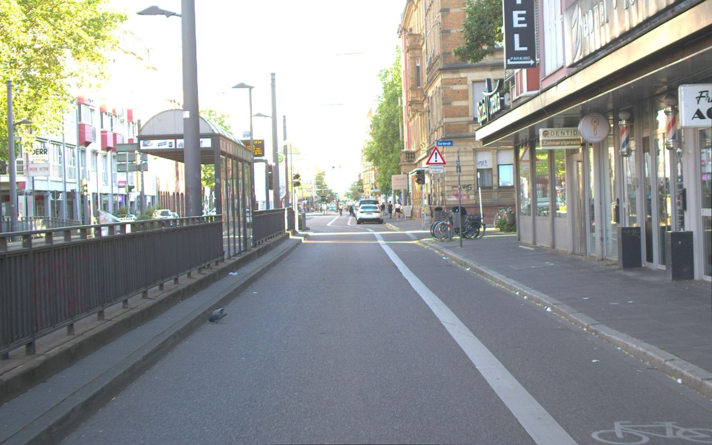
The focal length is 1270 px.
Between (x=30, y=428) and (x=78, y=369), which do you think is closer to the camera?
(x=30, y=428)

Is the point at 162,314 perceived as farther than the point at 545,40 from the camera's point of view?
No

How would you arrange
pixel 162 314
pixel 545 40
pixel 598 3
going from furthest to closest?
1. pixel 545 40
2. pixel 598 3
3. pixel 162 314

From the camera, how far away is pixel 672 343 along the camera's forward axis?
1256 centimetres

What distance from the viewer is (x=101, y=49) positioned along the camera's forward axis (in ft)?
202

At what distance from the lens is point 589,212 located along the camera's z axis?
28.1 m

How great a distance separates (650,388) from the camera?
33.5ft

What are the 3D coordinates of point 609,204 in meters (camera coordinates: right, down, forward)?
(5.23, -0.28, 26.03)

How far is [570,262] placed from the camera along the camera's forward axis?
26.8m

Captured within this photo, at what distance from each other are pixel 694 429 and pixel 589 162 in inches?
786

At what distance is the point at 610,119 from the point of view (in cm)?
2438

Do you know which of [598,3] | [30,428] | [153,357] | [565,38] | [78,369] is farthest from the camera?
[565,38]

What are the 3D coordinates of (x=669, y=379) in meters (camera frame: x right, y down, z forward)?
(2.69, 1.37, 10.82)

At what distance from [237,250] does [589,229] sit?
7.77m

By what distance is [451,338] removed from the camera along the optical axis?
14177 mm

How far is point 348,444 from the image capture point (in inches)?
317

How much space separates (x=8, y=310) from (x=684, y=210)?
13.8m

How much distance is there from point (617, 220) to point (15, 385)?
18857mm

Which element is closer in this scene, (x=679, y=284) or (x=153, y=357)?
(x=153, y=357)

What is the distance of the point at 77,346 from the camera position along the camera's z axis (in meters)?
10.8

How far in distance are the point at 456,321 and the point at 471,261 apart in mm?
15395

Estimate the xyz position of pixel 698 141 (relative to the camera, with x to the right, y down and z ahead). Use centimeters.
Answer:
(524, -116, 1930)

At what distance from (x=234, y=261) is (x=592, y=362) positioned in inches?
560
